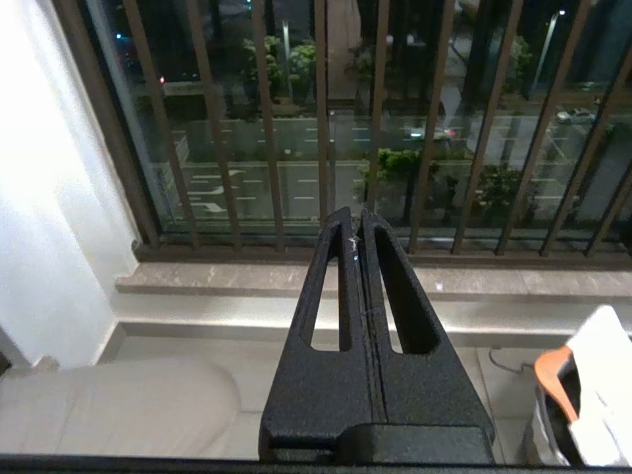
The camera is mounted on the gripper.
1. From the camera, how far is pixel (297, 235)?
It's 125.5 cm away.
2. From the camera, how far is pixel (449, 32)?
It's 86.1 cm away.
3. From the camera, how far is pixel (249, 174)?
It's 113.0 cm away.
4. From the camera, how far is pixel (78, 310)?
It's 120.4 cm away.
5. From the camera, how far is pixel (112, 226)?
It's 116.0 cm away.
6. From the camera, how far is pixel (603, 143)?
It's 101.5 cm away.
